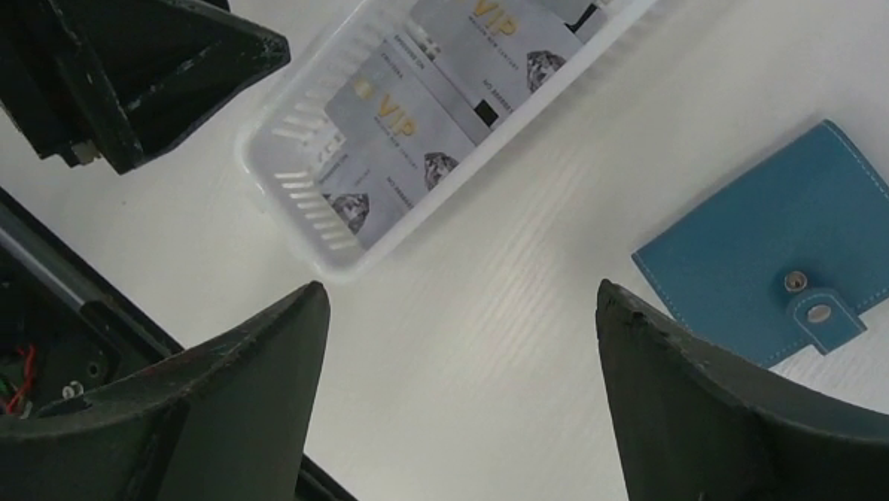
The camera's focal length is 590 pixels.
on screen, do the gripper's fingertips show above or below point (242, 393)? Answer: above
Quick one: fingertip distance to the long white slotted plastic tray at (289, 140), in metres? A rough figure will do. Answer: 0.22 m
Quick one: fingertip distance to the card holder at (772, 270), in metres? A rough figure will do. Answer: 0.17 m
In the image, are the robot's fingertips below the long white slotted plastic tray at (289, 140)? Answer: yes
